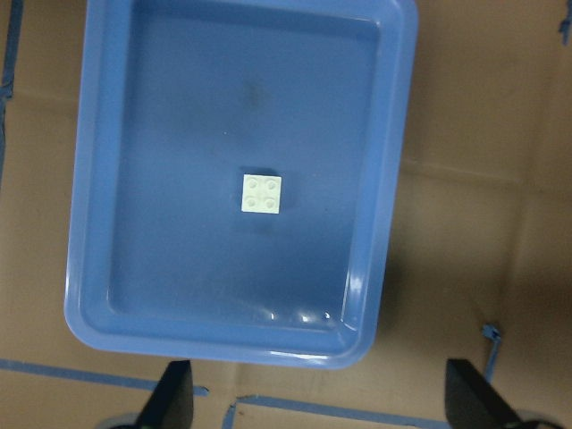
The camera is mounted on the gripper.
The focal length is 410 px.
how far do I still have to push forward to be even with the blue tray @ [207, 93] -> 0.230 meters.
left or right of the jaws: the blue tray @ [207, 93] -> That's left.
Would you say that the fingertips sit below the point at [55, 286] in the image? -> Yes.
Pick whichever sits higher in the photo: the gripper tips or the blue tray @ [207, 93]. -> The blue tray @ [207, 93] is higher in the photo.
